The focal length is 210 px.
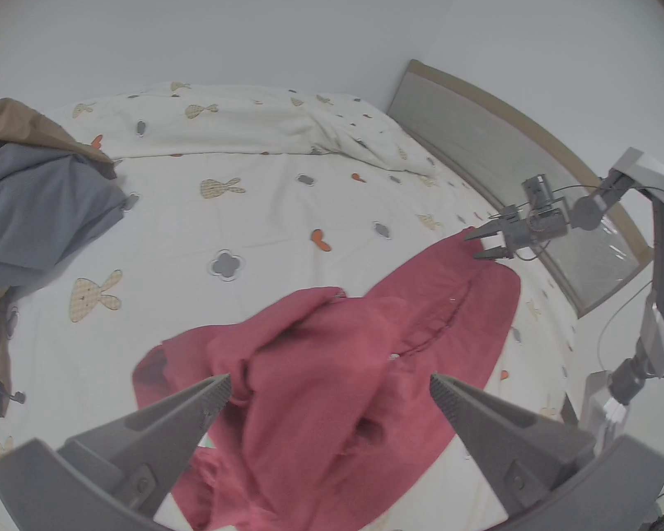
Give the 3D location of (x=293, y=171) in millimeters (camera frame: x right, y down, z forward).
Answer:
(-84, -210, 451)

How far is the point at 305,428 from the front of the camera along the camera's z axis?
108 millimetres

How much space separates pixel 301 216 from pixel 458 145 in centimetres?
99.0

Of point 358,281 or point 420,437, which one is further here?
point 358,281

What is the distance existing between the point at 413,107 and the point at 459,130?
1.052 ft

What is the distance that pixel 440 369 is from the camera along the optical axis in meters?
0.241

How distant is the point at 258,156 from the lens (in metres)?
0.455

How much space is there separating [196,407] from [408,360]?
24.0cm

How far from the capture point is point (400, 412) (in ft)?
0.509

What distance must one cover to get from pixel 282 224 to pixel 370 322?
229 millimetres

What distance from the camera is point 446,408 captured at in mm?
70

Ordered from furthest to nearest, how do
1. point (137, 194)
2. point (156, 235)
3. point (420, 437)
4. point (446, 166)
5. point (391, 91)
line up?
point (391, 91) → point (446, 166) → point (137, 194) → point (156, 235) → point (420, 437)

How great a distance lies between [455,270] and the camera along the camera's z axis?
15.23 inches

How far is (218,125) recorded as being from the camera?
1.348ft

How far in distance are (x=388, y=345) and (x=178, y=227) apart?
31.7 cm

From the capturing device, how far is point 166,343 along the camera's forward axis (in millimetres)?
149

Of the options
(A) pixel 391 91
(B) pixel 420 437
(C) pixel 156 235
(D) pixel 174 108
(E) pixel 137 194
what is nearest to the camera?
(B) pixel 420 437

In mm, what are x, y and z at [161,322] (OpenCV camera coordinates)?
(-186, 61, 189)

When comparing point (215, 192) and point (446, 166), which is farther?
point (446, 166)

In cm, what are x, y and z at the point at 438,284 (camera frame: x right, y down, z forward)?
(18.4, 3.2, 34.8)

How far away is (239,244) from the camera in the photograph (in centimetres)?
28.5

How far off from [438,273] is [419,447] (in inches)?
11.09

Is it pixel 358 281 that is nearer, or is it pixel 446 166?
pixel 358 281
